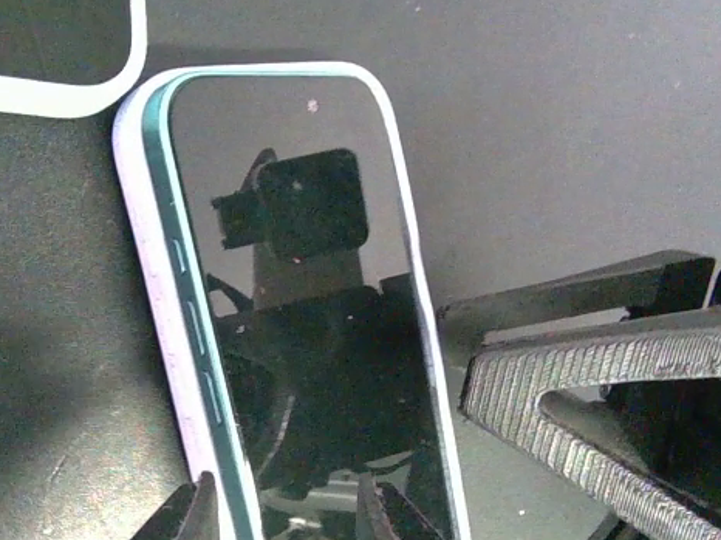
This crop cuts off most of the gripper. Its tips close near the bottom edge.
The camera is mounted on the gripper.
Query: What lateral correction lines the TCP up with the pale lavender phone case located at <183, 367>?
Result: Left 2.2 centimetres.
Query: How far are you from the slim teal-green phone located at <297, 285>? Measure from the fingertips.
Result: About 5.6 centimetres.
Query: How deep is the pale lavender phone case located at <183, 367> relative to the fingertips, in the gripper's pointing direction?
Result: About 3.6 centimetres.
